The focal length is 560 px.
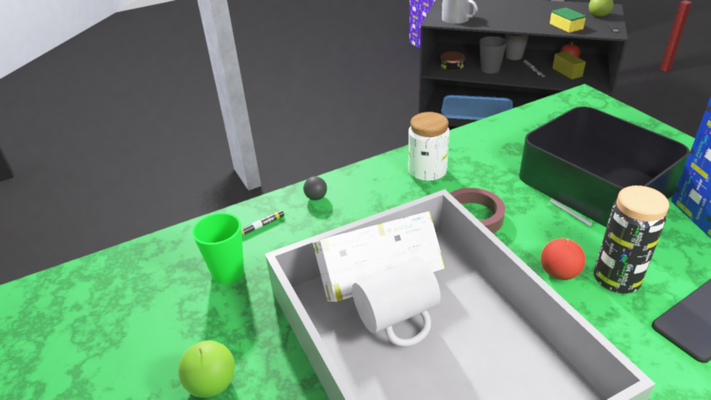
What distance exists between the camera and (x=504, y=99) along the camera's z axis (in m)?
2.066

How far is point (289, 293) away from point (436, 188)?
1.294ft

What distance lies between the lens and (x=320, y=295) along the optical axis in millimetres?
822

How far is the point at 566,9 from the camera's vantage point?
1715 mm

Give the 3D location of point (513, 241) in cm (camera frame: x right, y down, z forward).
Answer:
(25.0, 6.6, 89.7)

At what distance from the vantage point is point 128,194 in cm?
260.2

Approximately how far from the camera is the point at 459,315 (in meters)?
0.781

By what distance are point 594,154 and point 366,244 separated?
1.798ft

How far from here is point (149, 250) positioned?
921 millimetres

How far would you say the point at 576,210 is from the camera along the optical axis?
3.108 ft

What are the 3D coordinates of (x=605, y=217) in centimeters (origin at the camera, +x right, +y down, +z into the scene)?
(40.1, 2.9, 90.5)

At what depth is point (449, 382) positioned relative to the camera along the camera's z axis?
0.698 meters

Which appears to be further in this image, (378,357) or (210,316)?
(210,316)

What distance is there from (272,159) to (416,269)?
2131 mm

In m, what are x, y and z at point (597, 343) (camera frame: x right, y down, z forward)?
(0.280, 0.165, 0.652)

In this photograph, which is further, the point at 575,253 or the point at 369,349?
the point at 575,253

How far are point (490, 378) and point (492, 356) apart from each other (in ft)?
0.108

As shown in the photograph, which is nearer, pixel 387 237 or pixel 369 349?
pixel 369 349

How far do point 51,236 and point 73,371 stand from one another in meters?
1.886

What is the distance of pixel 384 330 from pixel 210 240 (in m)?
0.297

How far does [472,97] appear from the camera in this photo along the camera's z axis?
208.7 centimetres
